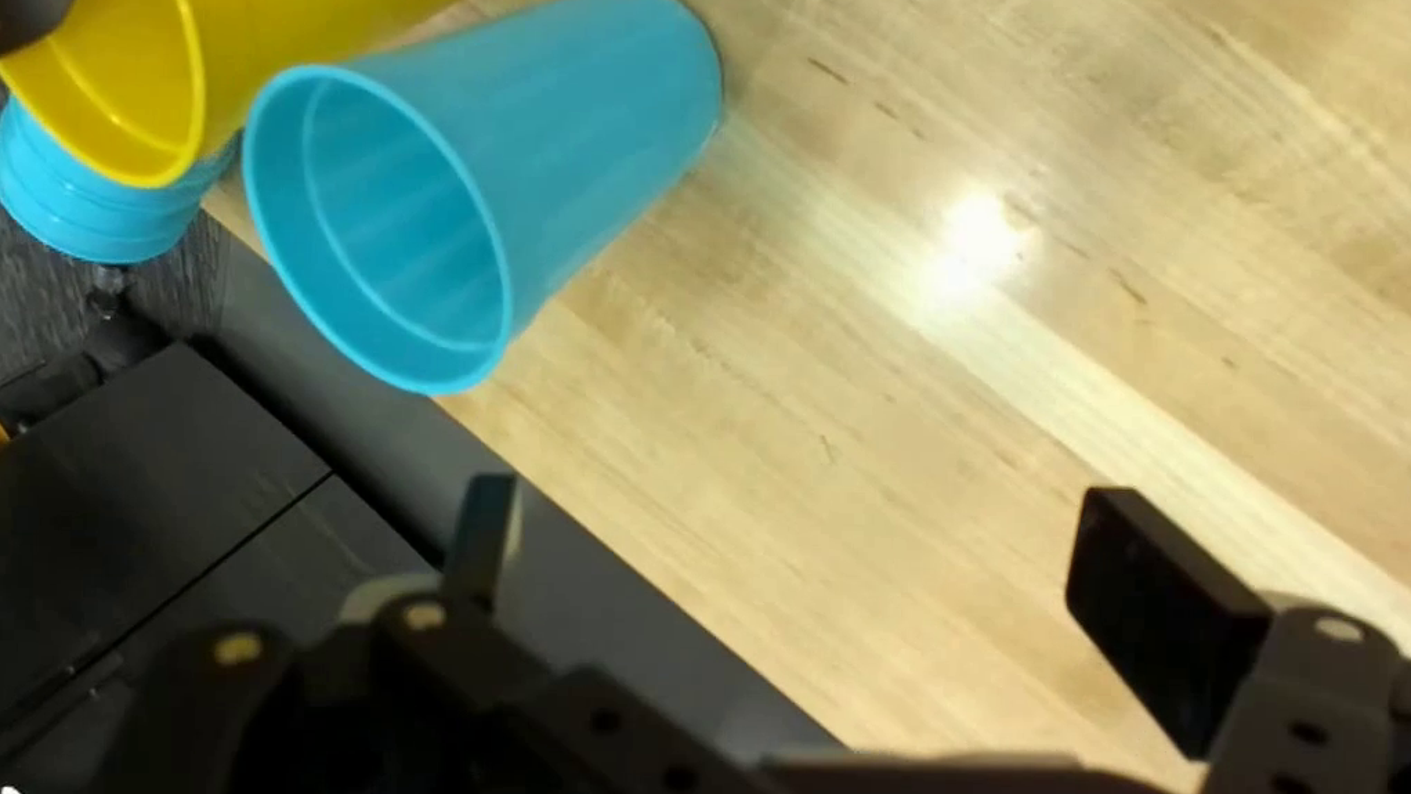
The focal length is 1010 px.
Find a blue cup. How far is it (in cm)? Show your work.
Location: (601, 144)
Opposite edges: (456, 32), (534, 315)
Apparent size = √((534 - 456)² + (315 - 32)²) = 294 px
True size ≈ 6.3 cm
Distance from the camera = focal length · true size / apparent size = 1010 · 6.3 / 294 = 21.6 cm
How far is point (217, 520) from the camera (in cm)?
215.8
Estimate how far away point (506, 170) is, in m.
0.197
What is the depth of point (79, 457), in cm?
211.4
